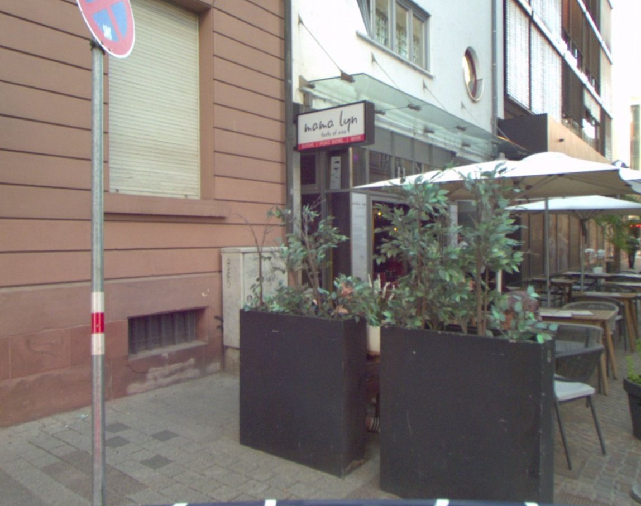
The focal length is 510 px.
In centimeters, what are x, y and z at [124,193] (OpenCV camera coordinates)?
(-198, -60, 488)

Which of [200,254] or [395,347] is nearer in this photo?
[395,347]

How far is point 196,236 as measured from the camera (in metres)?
5.38

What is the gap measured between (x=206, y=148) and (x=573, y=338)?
4285 mm

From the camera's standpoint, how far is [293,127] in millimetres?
6585

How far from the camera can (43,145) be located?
3.97m

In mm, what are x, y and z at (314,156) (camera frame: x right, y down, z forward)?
(-131, -1226, 6455)

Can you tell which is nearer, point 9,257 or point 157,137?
point 9,257

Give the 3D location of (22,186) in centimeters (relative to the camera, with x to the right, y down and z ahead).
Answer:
(-240, -53, 383)

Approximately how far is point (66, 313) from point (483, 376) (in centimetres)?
332

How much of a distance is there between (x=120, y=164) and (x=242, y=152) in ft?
5.06

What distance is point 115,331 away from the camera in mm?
4522

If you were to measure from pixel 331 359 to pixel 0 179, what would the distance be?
288 cm

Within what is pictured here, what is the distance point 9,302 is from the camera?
3749 mm

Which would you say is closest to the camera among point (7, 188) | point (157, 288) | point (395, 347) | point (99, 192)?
point (395, 347)

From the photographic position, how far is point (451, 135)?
1132 cm

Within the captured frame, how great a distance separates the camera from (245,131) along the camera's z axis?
594 cm

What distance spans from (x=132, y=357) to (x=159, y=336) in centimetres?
38

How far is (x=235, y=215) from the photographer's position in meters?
5.86

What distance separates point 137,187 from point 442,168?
744 centimetres

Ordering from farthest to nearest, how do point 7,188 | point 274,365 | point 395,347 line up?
point 7,188 > point 274,365 > point 395,347

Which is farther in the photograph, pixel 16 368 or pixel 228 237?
pixel 228 237

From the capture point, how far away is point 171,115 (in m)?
5.32
